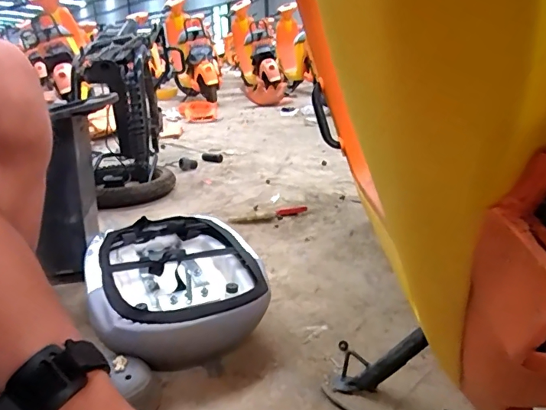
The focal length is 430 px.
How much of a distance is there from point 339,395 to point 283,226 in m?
0.593

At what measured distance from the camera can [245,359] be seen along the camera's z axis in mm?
649

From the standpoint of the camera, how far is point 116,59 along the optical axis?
130.9 centimetres

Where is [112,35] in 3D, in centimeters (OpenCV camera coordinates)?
(-53.6, -56.4, 144.4)

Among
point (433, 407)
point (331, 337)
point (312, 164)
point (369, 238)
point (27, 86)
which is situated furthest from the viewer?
point (312, 164)

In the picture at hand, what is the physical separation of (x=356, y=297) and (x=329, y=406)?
0.270 metres

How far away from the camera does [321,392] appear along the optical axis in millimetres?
577

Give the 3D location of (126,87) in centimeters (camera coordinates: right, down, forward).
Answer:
(-42.3, -33.9, 125.2)

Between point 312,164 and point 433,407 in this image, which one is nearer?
point 433,407

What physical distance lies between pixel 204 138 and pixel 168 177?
0.829m

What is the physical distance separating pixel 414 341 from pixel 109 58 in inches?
47.23

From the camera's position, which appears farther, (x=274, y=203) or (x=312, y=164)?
(x=312, y=164)

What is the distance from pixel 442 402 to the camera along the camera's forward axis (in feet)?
1.838

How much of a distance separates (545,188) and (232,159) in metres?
1.817

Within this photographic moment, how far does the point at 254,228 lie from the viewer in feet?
3.684

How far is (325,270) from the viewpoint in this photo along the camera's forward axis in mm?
907

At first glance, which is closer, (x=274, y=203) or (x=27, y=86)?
(x=27, y=86)

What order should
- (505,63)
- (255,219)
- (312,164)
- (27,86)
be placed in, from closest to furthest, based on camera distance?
(505,63)
(27,86)
(255,219)
(312,164)

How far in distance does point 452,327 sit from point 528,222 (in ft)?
0.504

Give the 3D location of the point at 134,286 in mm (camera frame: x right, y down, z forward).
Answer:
(-235, 138, 737)

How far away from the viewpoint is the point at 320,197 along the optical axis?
1345 millimetres

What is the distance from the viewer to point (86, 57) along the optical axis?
50.44 inches

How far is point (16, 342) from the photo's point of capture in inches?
10.88
